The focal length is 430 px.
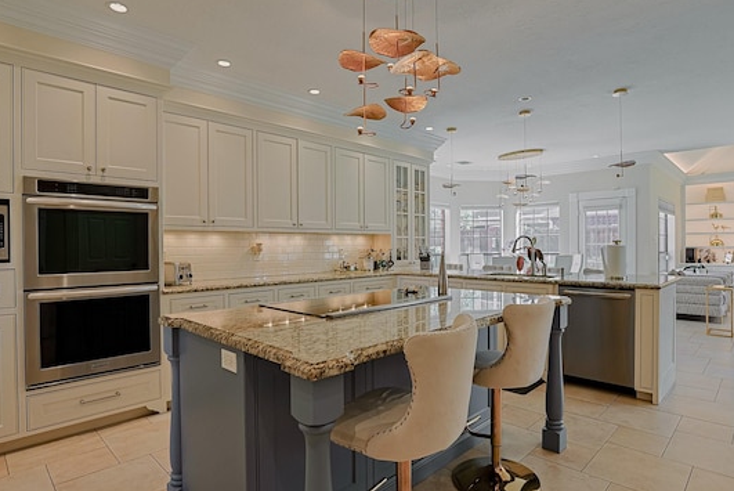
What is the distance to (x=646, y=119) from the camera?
17.8 ft

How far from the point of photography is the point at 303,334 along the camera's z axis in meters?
1.67

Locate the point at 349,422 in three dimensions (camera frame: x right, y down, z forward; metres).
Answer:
(-0.06, 0.66, 1.57)

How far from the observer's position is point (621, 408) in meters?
3.23

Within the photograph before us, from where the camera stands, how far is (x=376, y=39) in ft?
6.92

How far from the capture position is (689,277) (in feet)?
21.3

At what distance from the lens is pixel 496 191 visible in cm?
966

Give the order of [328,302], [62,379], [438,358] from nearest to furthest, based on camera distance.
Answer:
1. [438,358]
2. [328,302]
3. [62,379]

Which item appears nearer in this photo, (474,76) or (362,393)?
(362,393)

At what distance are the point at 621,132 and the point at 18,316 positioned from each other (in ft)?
23.2

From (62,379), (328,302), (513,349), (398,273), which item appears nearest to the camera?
(513,349)

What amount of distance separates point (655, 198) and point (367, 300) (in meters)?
7.60

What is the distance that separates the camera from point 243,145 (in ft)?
14.2

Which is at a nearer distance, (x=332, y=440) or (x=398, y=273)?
(x=332, y=440)

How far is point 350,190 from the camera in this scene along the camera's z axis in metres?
5.30

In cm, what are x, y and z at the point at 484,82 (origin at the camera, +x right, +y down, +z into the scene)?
(116, -159, 417)

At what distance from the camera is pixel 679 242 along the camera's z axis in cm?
965

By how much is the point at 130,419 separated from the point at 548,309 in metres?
3.17

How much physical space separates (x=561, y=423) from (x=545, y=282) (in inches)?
57.1

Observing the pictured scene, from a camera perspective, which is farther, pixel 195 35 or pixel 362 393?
pixel 195 35

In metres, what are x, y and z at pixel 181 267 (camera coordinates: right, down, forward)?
(-1.68, 0.21, 4.02)

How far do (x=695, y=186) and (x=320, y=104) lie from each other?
964 cm

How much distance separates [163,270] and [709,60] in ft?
16.2
